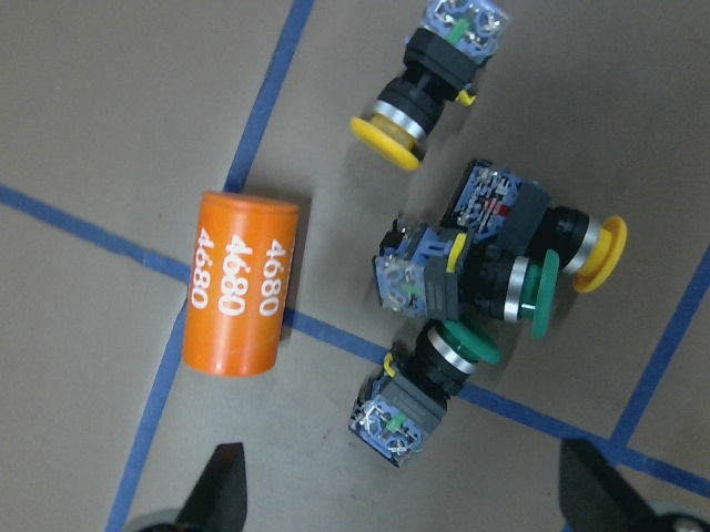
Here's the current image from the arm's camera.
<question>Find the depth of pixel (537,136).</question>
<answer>In this image, the depth of pixel (537,136) is roughly 258 millimetres.</answer>
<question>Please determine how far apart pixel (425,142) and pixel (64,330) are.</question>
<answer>The actual distance between pixel (425,142) and pixel (64,330) is close to 224 millimetres.</answer>
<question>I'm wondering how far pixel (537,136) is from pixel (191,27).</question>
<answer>Measured in 3D, the distance from pixel (191,27) to pixel (537,136) is 183 millimetres.</answer>
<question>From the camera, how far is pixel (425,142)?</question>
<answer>From where the picture was taken, pixel (425,142) is about 262 millimetres away.</answer>
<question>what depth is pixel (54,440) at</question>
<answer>The estimated depth of pixel (54,440) from the camera is 300 millimetres.</answer>
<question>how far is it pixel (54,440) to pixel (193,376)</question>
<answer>The distance separating pixel (54,440) and pixel (193,376) is roughly 95 millimetres.</answer>
